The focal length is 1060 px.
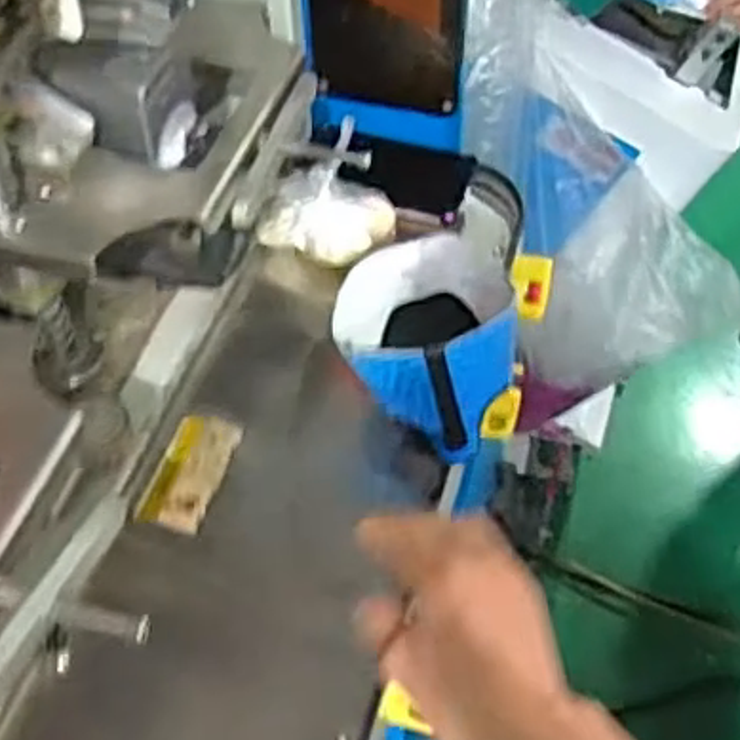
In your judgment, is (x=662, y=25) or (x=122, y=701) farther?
(x=662, y=25)

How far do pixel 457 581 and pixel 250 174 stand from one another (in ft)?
1.223

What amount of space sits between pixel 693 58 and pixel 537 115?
19.8 centimetres

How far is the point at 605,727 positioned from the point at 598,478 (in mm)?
1321

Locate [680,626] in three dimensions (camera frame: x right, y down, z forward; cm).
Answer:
(46.3, 38.2, 159.3)

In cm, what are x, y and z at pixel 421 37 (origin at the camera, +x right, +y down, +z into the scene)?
(5.4, -35.2, 110.1)

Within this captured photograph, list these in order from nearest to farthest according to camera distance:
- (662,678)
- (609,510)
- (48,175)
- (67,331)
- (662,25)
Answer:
(48,175) < (67,331) < (662,25) < (662,678) < (609,510)

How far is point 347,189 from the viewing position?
91.8 cm

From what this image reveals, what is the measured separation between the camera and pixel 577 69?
1.188 metres

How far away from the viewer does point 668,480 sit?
1801 millimetres

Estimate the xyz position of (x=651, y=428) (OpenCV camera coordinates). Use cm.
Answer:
(47.8, 10.0, 179.3)

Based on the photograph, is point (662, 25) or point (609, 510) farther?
point (609, 510)

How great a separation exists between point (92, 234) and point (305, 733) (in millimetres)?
412

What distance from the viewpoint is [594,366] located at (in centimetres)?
136.5

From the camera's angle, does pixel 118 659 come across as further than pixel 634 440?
No

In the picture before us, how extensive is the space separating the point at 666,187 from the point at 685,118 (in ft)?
0.270

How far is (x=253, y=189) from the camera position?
29.36 inches

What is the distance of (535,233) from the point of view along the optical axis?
4.175 feet

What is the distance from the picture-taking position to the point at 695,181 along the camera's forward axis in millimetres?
1221

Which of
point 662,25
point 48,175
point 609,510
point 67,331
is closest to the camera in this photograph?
point 48,175

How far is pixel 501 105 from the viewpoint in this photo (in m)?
1.166

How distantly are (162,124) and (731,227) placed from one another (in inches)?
64.43

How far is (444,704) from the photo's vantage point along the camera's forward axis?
19.18 inches
